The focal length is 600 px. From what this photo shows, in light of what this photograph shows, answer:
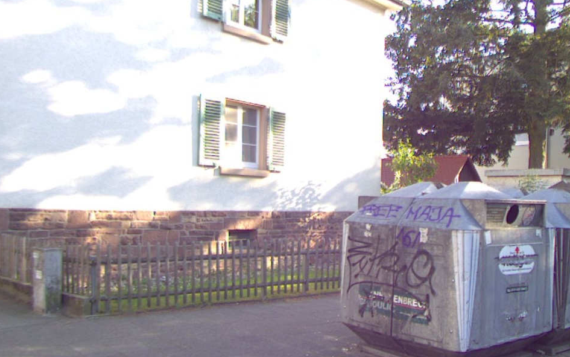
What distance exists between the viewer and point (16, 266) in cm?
865

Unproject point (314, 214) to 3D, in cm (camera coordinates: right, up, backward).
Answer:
(72, -84, -1421)

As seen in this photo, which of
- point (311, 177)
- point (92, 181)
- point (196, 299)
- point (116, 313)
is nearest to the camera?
point (116, 313)

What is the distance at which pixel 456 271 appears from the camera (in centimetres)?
476

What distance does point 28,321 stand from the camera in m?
6.67

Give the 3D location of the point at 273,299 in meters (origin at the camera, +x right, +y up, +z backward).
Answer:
(-0.15, -1.66, -8.45)

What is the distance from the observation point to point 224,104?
48.8 feet

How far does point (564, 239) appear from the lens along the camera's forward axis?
5642 millimetres

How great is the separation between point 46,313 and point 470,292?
16.2ft

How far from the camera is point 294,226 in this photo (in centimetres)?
1373

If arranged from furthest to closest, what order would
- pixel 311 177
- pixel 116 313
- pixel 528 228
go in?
pixel 311 177
pixel 116 313
pixel 528 228

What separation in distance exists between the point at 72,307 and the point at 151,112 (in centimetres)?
475

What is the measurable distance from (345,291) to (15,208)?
591cm

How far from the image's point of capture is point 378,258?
541 cm

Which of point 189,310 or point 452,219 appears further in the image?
point 189,310

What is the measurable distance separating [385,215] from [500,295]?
1217 mm

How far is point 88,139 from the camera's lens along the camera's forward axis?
1029 centimetres

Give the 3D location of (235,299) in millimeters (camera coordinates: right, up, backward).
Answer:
(-706, -1687, -8656)

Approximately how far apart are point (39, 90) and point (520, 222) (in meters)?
7.64

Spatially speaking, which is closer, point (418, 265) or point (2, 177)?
point (418, 265)

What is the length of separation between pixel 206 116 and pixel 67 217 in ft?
10.9

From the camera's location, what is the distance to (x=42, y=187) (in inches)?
382
